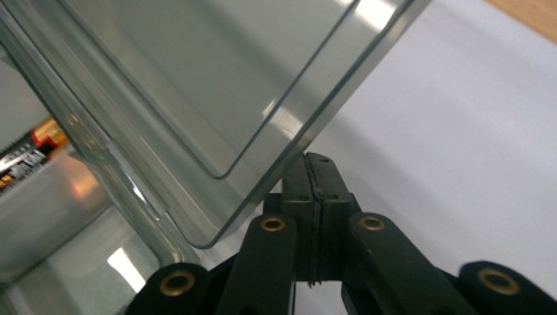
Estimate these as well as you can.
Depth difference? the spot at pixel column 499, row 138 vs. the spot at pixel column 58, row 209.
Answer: 2.8 centimeters
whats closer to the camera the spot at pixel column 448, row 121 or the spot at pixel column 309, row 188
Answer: the spot at pixel column 309, row 188
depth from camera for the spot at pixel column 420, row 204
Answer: 12.4 centimeters
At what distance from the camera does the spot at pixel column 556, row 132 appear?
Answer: 13.5 centimeters
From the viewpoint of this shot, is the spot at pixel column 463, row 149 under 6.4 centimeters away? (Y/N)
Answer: N
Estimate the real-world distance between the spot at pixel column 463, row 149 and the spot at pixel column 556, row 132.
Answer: 4.7 centimeters
